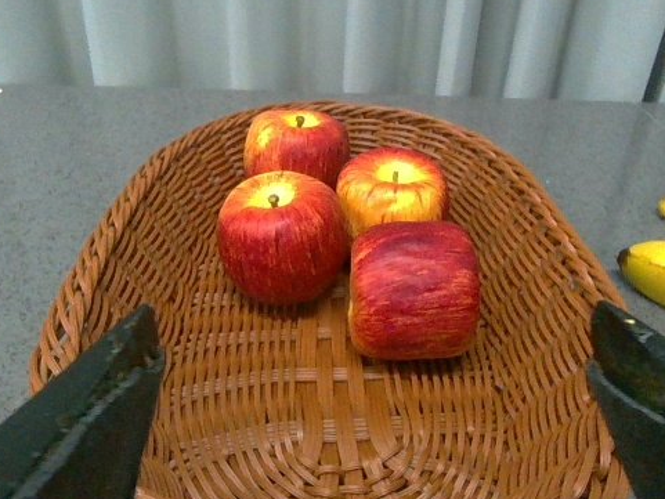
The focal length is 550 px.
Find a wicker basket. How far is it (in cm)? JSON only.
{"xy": [278, 422], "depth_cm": 24.7}
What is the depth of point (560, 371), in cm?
23.3
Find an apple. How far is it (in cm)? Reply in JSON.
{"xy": [414, 310], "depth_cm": 24.5}
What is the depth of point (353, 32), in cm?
62.5
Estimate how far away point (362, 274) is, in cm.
25.2
